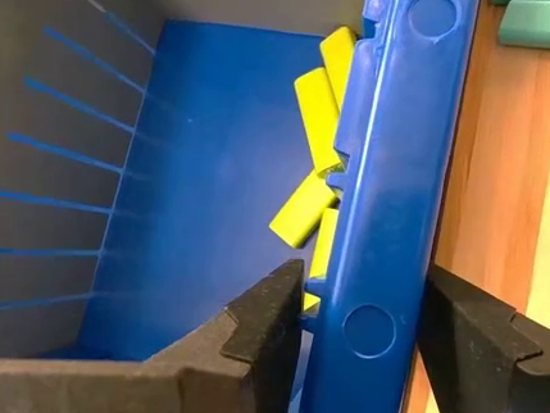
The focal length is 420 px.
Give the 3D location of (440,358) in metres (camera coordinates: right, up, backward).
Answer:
(0.034, -0.031, -0.082)

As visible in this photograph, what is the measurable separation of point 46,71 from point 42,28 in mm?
23

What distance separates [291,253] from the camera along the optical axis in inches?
10.51

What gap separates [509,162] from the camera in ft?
0.691

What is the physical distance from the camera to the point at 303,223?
26.0cm

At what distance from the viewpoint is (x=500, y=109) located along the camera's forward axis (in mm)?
218

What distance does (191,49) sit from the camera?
0.316 m

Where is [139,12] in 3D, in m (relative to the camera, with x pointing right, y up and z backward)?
(-0.095, 0.137, -0.304)

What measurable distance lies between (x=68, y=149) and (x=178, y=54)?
0.343 ft

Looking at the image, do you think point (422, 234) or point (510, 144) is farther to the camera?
point (510, 144)

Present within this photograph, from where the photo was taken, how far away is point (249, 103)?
294 millimetres

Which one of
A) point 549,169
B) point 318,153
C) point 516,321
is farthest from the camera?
point 318,153

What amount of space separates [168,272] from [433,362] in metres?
0.244

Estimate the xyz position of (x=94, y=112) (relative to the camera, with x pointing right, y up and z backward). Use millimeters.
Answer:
(-120, 63, -293)

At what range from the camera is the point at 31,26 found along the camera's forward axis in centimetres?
24.2

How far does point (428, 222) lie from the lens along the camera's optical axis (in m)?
0.077

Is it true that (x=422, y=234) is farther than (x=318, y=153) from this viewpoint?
No

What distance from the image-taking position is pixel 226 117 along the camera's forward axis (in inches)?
11.76

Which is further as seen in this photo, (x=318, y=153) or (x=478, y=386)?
(x=318, y=153)

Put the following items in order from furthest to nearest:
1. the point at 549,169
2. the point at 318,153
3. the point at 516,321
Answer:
1. the point at 318,153
2. the point at 549,169
3. the point at 516,321

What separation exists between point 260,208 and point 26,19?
16.7 cm

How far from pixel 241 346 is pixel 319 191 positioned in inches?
7.92

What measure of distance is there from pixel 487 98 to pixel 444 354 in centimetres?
19.3
